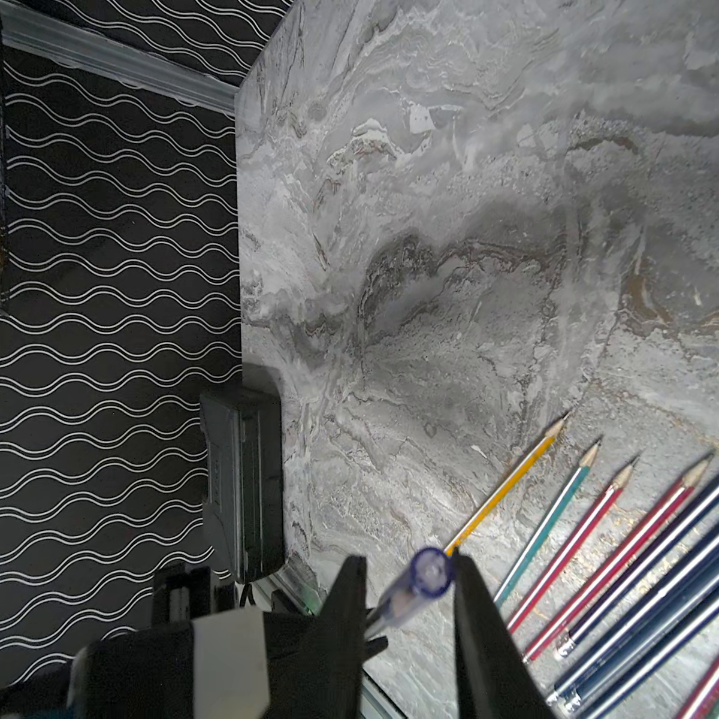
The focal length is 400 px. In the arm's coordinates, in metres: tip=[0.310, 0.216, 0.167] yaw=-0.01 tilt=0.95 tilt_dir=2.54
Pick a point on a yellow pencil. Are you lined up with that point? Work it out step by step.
Yellow pencil: pixel (522, 468)
Spot straight below the gripper: (662, 464)
Gap right in the picture ≈ -0.078 m
Gap up in the picture ≈ -0.016 m
Picture right, in the arm's axes = (cos(yaw), sin(yaw)) = (cos(-0.01), sin(-0.01)) = (1.000, -0.010)
Picture up, in the arm's axes = (-sin(yaw), cos(yaw)) = (0.010, 1.000)
Move = gap right × picture right + gap up × picture up = -0.078 × (1.000, -0.010) + (-0.016) × (0.010, 1.000) = (-0.078, -0.015) m
New position = tip + move = (0.310, 0.216) + (-0.078, -0.015) = (0.232, 0.201) m
Length of the move = √((-0.078)² + (-0.015)²) = 0.079 m
Lined up (within 0.02 m)? 0.079 ≥ 0.02, so no
